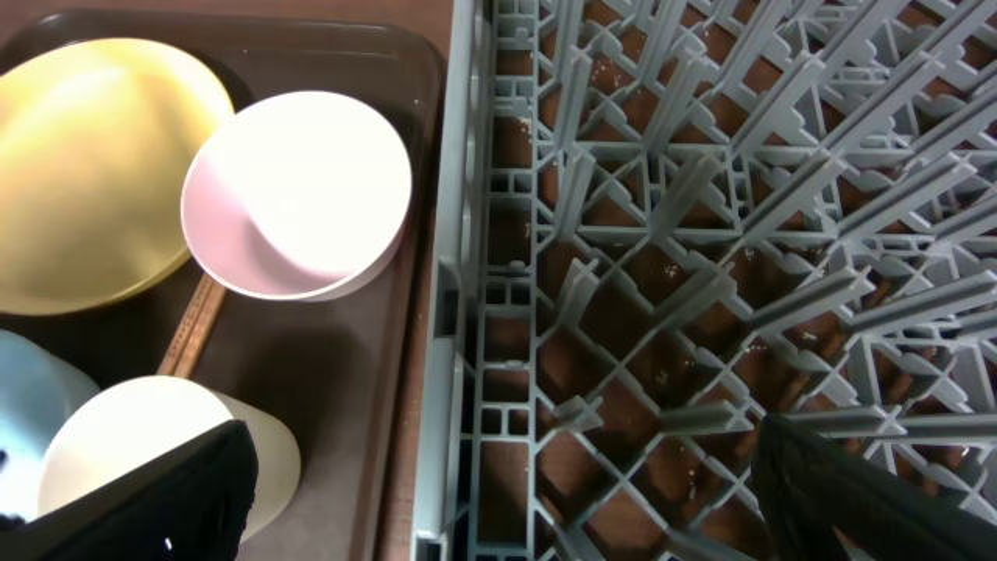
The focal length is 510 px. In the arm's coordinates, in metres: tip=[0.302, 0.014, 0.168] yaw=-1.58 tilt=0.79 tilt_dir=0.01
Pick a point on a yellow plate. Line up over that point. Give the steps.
Yellow plate: at (116, 103)
Going straight down, the gripper lands at: (502, 466)
Error right in the picture ≈ -0.254 m
Error up in the picture ≈ 0.220 m
Picture right, in the arm's axes = (cos(yaw), sin(yaw)) = (cos(-1.58), sin(-1.58)) = (-0.009, -1.000)
Picture up, in the arm's axes = (-sin(yaw), cos(yaw)) = (1.000, -0.009)
Move = error right × picture right + error up × picture up = -0.254 × (-0.009, -1.000) + 0.220 × (1.000, -0.009) = (0.222, 0.252) m
Goal = tip + move = (0.302, 0.014) + (0.222, 0.252) = (0.524, 0.266) m
Length of the move = √(0.222² + 0.252²) = 0.336 m
Lined up to begin with (within 0.02 m)? 0.336 ≥ 0.02, so no
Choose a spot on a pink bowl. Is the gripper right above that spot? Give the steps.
Pink bowl: at (296, 197)
Going straight down, the gripper lands at: (502, 466)
Error right in the picture ≈ -0.122 m
Error up in the picture ≈ 0.149 m
Picture right, in the arm's axes = (cos(yaw), sin(yaw)) = (cos(-1.58), sin(-1.58)) = (-0.009, -1.000)
Picture up, in the arm's axes = (-sin(yaw), cos(yaw)) = (1.000, -0.009)
Move = error right × picture right + error up × picture up = -0.122 × (-0.009, -1.000) + 0.149 × (1.000, -0.009) = (0.150, 0.121) m
Goal = tip + move = (0.302, 0.014) + (0.150, 0.121) = (0.452, 0.135) m
Length of the move = √(0.150² + 0.121²) = 0.193 m
Lined up (within 0.02 m)? 0.193 ≥ 0.02, so no
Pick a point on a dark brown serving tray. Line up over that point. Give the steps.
Dark brown serving tray: at (302, 359)
Going straight down, the gripper lands at: (502, 466)
Error right in the picture ≈ -0.110 m
Error up in the picture ≈ 0.054 m
Picture right, in the arm's axes = (cos(yaw), sin(yaw)) = (cos(-1.58), sin(-1.58)) = (-0.009, -1.000)
Picture up, in the arm's axes = (-sin(yaw), cos(yaw)) = (1.000, -0.009)
Move = error right × picture right + error up × picture up = -0.110 × (-0.009, -1.000) + 0.054 × (1.000, -0.009) = (0.055, 0.110) m
Goal = tip + move = (0.302, 0.014) + (0.055, 0.110) = (0.357, 0.124) m
Length of the move = √(0.055² + 0.110²) = 0.123 m
Lined up to begin with (within 0.02 m)? 0.123 ≥ 0.02, so no
